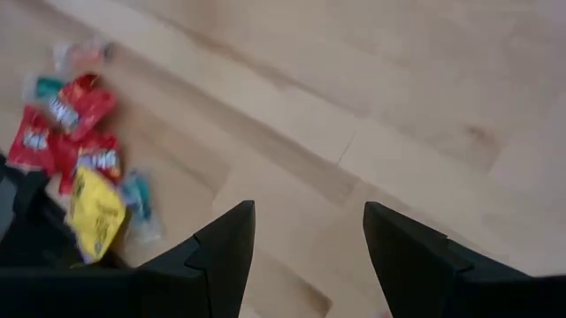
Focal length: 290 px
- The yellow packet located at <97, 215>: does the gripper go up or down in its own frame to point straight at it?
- down
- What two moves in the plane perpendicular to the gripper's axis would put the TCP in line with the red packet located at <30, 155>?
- left 291mm / down 48mm
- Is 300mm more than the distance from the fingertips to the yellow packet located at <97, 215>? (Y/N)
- Y
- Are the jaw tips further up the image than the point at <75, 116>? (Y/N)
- N
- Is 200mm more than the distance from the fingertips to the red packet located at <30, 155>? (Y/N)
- N
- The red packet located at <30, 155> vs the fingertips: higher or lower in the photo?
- higher
